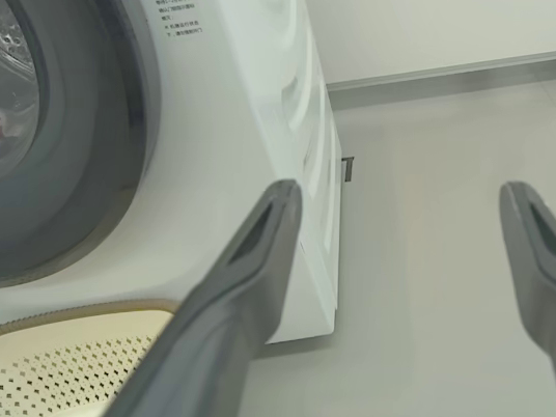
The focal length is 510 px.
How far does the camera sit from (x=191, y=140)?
500 millimetres

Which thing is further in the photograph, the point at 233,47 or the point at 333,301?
the point at 333,301

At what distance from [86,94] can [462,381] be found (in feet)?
1.58

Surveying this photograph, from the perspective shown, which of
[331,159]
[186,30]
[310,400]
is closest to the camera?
[186,30]

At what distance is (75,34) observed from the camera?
1.436 ft

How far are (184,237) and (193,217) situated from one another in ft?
0.10

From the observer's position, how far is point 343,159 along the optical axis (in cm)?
101.8

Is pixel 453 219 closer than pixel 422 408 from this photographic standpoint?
No

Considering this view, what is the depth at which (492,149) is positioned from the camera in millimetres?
905

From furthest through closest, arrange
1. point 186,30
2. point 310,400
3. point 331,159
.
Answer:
point 331,159 > point 310,400 > point 186,30

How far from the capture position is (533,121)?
36.86 inches

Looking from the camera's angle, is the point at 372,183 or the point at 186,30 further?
the point at 372,183

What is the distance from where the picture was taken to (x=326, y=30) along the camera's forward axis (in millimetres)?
1041

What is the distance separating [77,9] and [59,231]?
22.3 cm

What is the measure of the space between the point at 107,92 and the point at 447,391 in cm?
46.1

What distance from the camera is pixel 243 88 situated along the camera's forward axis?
466mm

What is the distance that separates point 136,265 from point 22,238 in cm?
11.0

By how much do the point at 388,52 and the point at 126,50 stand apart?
741 millimetres

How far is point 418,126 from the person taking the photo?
41.42 inches

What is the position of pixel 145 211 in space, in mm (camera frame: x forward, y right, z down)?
(554, -132, 2)

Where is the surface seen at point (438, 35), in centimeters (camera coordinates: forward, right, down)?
(100.9, 33.0, -36.3)

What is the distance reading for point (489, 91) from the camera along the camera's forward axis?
3.573 feet

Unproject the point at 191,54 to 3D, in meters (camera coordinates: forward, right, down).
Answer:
(0.451, -0.073, -0.132)
